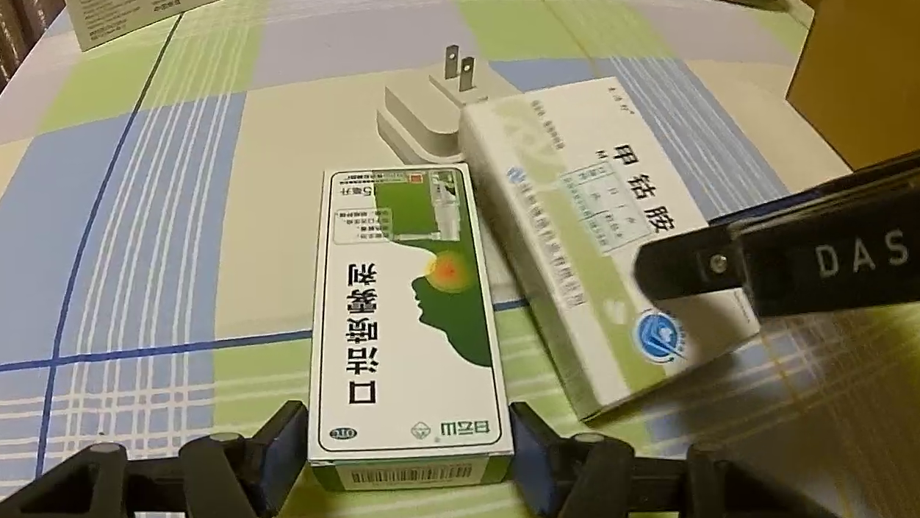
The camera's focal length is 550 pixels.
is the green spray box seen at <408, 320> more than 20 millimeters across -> yes
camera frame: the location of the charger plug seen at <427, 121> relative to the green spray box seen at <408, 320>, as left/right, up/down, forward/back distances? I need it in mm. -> right by 8 millimeters, up by 79 millimeters, forward by 72 millimeters
